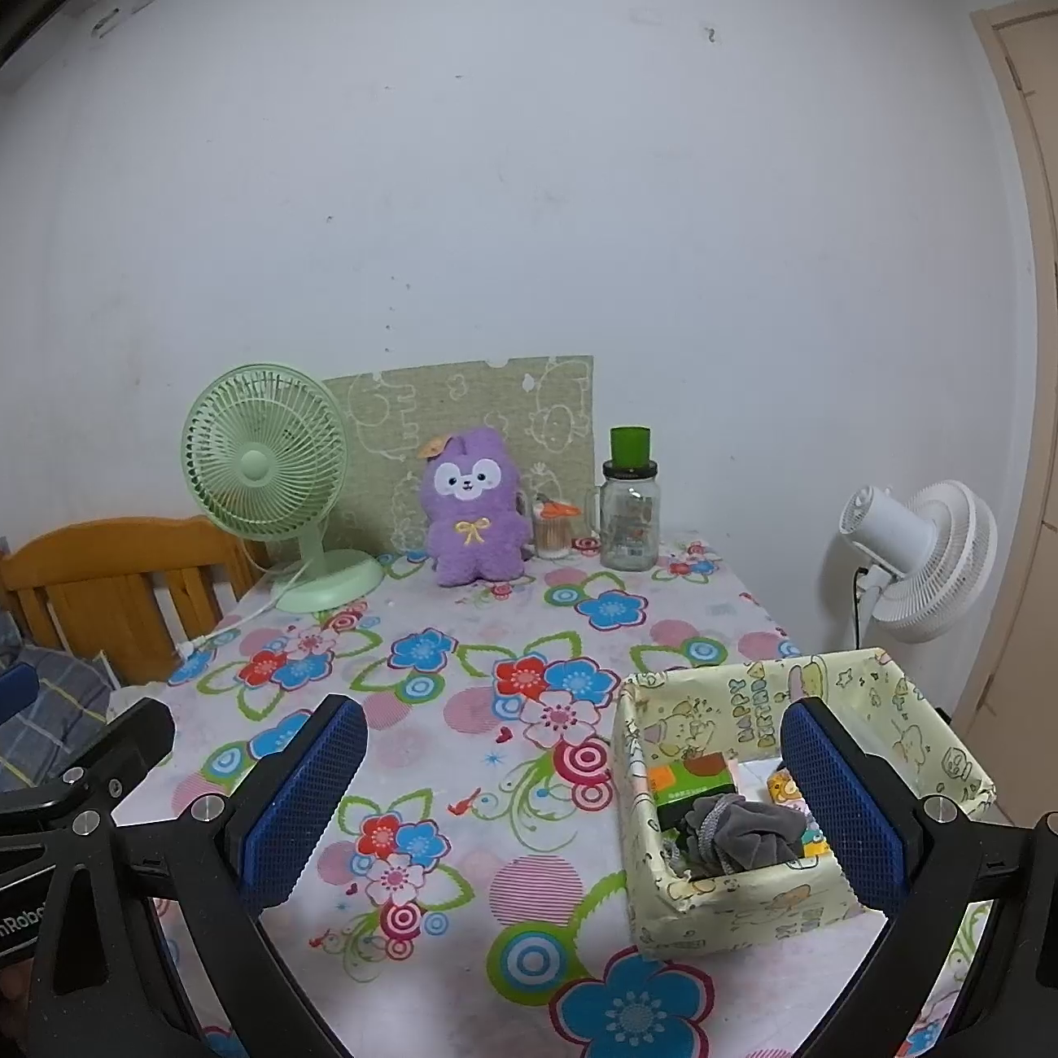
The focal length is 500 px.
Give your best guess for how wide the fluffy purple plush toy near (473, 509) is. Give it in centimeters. I'd estimate 12.9 centimeters.
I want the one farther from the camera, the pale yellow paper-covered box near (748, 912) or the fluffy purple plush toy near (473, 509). The fluffy purple plush toy is the more distant one.
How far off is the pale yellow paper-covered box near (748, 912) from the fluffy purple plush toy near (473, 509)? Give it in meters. Approximately 0.557 meters.
